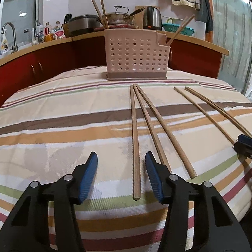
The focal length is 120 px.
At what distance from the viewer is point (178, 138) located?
0.159m

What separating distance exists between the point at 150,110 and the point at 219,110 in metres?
0.176

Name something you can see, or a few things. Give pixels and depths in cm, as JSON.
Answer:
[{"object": "striped table", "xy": [44, 120], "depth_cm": 18.4}]

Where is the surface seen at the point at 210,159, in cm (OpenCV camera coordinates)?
(11.5, 4.5, 12.8)

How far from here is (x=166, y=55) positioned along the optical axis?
0.288m

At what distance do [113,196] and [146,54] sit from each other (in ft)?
1.055

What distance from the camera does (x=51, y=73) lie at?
660 mm

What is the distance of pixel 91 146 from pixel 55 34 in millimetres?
1256

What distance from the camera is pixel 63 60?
725 mm

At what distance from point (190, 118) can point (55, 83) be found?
1.276 feet

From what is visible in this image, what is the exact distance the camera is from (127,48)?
262 mm

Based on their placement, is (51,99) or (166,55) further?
(166,55)

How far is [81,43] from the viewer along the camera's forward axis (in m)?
0.722

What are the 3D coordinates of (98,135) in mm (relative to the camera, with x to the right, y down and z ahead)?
(-38, 14, 160)

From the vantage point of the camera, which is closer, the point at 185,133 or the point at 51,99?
the point at 185,133

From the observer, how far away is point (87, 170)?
0.088 meters

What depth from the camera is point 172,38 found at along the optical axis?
24.9cm

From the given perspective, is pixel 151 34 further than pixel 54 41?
No
